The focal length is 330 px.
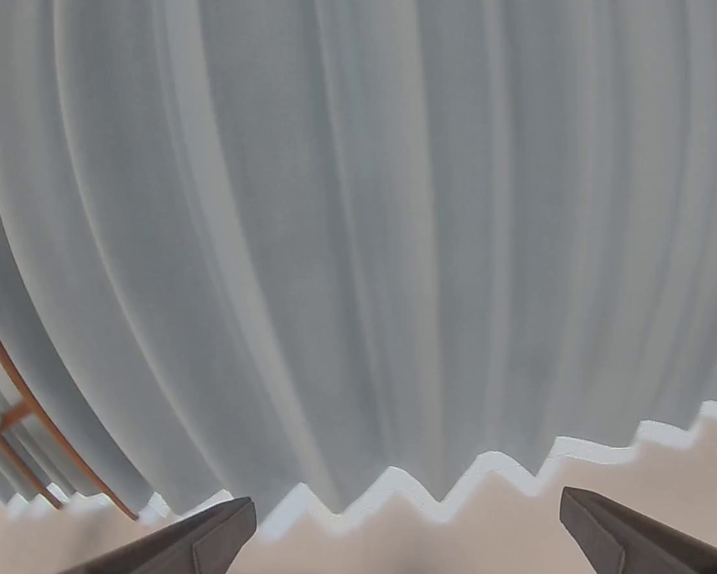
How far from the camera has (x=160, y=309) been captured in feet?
1.432

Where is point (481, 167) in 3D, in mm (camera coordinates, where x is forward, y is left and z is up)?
(358, -135, 138)

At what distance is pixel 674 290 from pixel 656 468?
0.403m

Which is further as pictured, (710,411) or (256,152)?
(710,411)

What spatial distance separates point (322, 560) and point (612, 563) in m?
0.645

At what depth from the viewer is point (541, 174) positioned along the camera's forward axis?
0.350m

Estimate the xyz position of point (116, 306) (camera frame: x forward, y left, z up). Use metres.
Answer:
(0.503, 0.402, -0.020)

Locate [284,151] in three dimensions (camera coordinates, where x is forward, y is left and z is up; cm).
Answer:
(38.0, 8.6, 15.5)

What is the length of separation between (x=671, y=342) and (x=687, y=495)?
0.326 m

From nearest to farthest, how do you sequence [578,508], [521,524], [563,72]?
[578,508], [563,72], [521,524]

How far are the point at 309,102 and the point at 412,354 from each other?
13.06 inches

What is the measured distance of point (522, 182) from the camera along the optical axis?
35.8 cm

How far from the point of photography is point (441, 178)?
0.359m

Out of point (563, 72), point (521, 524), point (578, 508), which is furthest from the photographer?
point (521, 524)

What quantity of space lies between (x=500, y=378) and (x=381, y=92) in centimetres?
45.1

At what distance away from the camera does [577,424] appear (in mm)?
537

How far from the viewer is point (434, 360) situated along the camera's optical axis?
1.389 ft

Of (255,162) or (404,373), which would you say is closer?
(255,162)

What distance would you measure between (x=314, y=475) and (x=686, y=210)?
0.728 metres

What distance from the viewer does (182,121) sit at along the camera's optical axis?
1.256ft

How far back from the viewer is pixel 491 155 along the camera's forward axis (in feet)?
1.150

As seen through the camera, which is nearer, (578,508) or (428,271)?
(578,508)

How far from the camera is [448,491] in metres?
0.550
